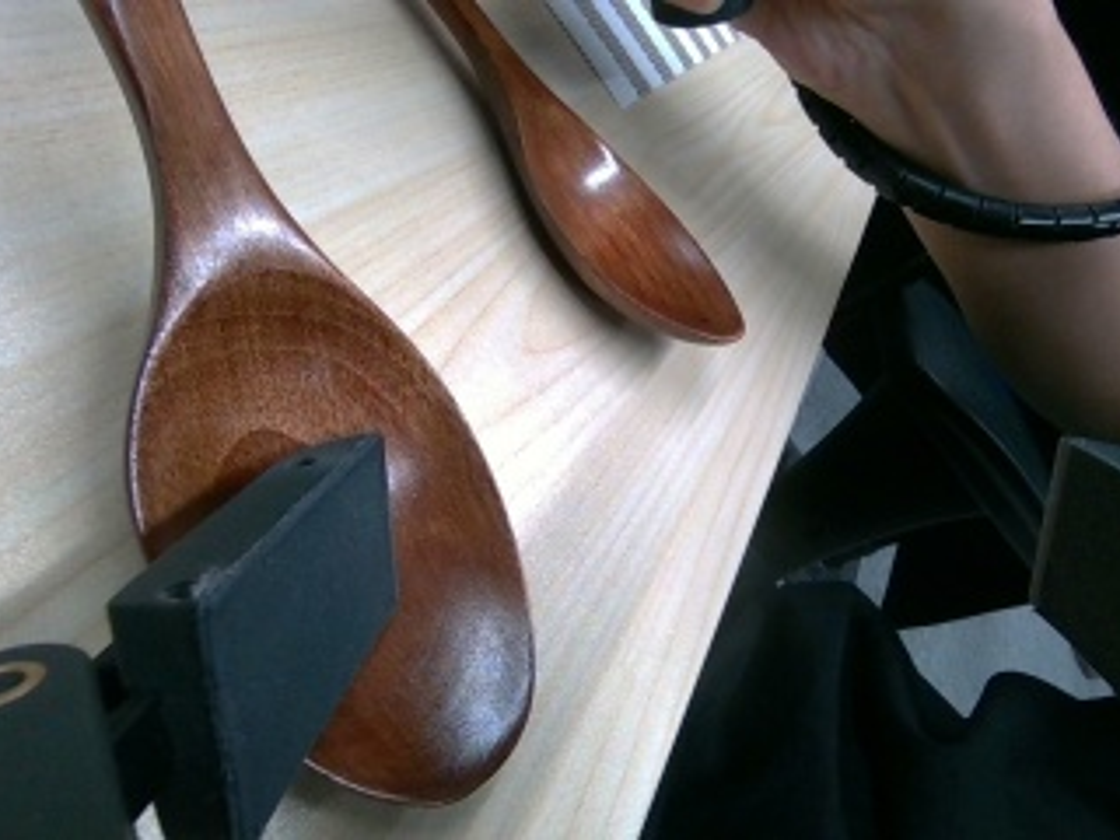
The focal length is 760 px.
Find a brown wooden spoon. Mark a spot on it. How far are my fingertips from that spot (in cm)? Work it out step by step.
Where the fingertips would meet: pixel (712, 470), depth ≈ 11.4 cm
Brown wooden spoon: pixel (285, 369), depth ≈ 8.4 cm
Forward = object depth - fingertip depth = 8.4 - 11.4 = -3.0 cm
Right of the fingertips ≈ -5.0 cm
Down from the fingertips ≈ -1.3 cm
Distance = sqrt(forward^2 + right^2 + down^2) = sqrt((-3.0)^2 + (-5.0)^2 + (-1.3)^2) = 6.0 cm
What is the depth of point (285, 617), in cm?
6.2
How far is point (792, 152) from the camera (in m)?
0.310
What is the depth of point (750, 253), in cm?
24.0
